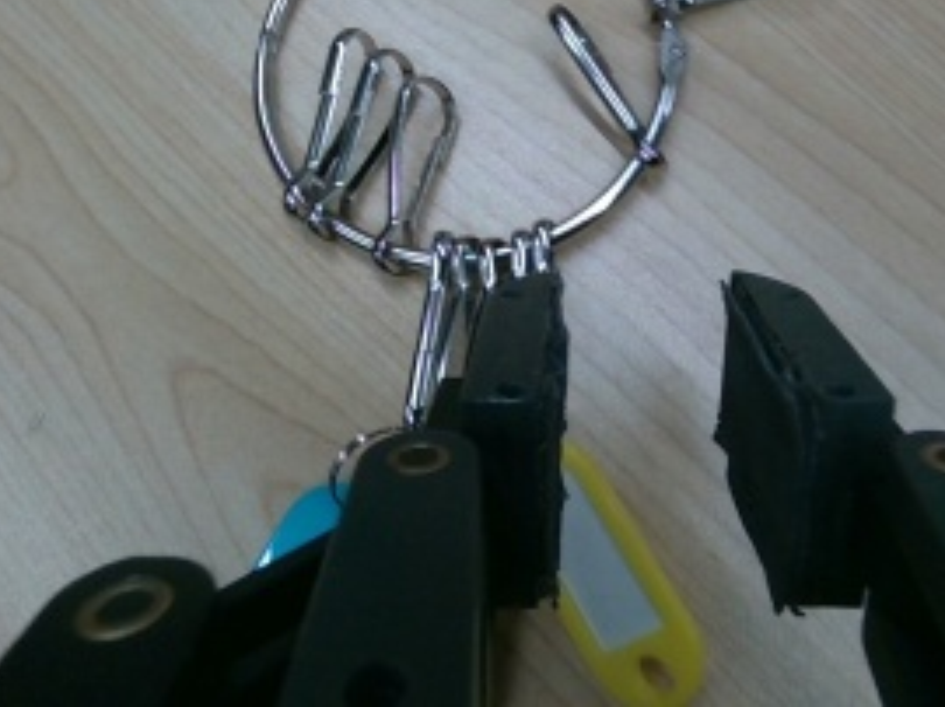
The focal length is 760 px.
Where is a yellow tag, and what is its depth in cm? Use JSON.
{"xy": [624, 614], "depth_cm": 12.4}
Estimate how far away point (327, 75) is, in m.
0.144
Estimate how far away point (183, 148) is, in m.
0.150
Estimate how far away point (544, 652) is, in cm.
12.7
